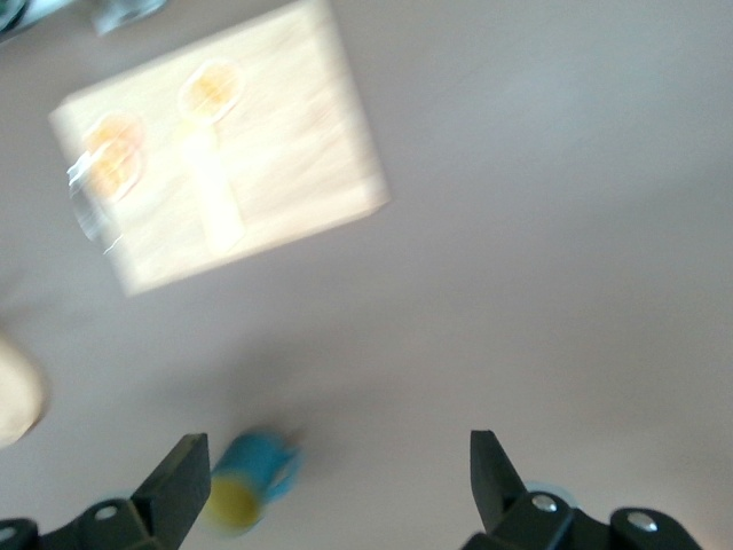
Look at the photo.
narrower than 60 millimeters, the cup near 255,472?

no

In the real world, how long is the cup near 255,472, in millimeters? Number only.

126

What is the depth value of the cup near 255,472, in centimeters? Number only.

51.7

